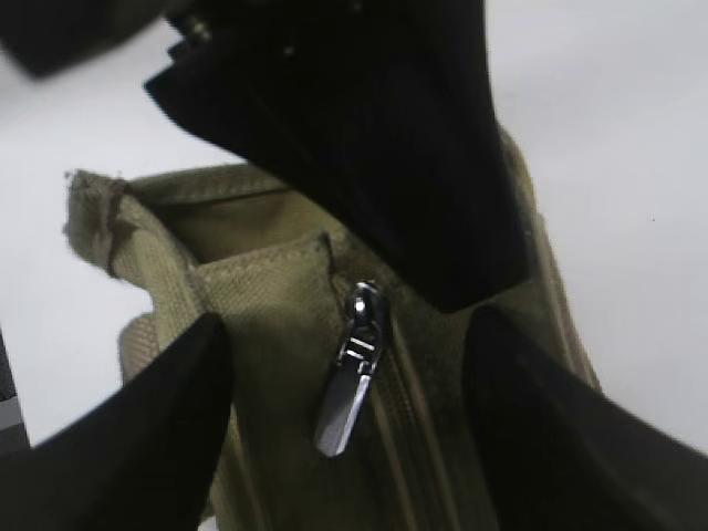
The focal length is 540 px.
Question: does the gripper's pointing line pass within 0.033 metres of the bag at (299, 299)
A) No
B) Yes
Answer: B

